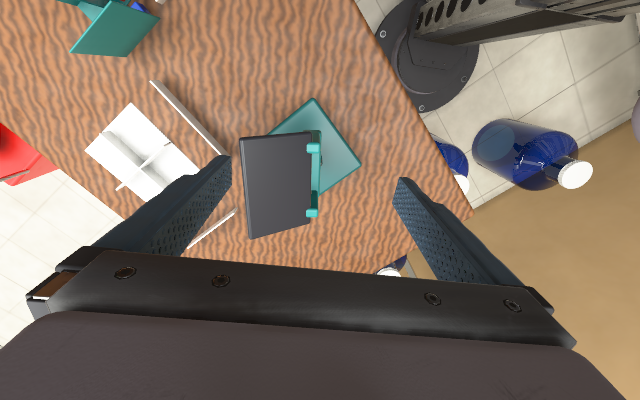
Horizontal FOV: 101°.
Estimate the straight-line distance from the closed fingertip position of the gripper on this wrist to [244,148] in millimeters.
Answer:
178

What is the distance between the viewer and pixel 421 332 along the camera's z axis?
0.213 ft

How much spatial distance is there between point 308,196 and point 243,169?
119 mm

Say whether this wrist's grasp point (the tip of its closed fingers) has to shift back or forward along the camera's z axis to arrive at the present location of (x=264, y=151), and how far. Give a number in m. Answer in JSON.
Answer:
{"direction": "forward", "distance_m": 0.156}

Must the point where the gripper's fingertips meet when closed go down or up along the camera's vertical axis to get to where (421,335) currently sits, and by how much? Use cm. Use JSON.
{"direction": "down", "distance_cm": 4.9}

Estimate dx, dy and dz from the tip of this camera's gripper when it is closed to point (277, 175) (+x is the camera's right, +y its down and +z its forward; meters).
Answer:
(-0.059, -0.021, 0.181)

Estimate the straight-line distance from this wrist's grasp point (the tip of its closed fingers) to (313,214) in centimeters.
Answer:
24.2

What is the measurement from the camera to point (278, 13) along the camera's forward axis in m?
0.467

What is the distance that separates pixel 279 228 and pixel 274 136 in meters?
0.149

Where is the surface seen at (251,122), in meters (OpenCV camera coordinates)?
(-0.142, -0.161, 0.548)

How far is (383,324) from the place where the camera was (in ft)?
0.211

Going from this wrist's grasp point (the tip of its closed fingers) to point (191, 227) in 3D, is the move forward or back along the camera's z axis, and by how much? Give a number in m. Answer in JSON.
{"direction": "back", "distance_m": 0.072}

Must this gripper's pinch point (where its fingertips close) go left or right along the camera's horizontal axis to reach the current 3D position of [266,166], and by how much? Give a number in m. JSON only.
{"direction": "left", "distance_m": 0.072}

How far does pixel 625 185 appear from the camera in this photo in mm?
1130

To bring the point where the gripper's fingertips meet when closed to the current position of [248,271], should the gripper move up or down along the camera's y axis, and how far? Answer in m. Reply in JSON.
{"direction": "down", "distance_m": 0.035}

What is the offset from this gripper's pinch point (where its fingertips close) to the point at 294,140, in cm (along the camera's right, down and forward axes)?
(-3.3, -7.1, 17.3)

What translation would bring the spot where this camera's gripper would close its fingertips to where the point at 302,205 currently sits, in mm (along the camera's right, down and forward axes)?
(-25, 24, 227)

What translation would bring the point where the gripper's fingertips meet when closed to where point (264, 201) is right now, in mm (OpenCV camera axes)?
(-79, 17, 187)

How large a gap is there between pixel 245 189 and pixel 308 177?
0.331 ft

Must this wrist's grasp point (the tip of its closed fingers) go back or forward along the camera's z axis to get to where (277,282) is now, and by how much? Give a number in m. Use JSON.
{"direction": "back", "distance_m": 0.136}
